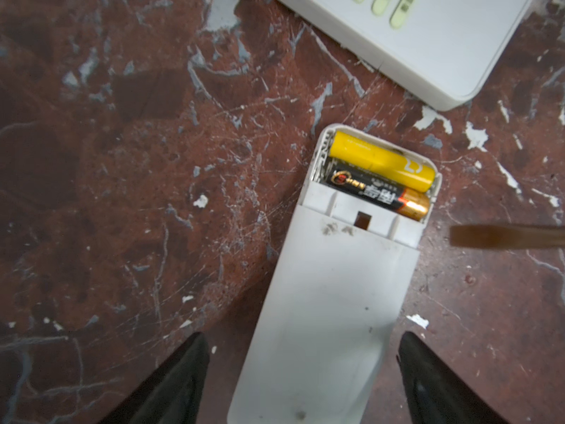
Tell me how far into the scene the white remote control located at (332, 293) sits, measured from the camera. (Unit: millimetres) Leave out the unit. 91
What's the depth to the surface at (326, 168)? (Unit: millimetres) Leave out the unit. 95
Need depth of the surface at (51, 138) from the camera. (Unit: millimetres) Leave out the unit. 113
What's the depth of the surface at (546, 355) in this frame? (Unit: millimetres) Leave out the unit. 104
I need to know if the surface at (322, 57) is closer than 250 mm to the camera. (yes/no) Yes
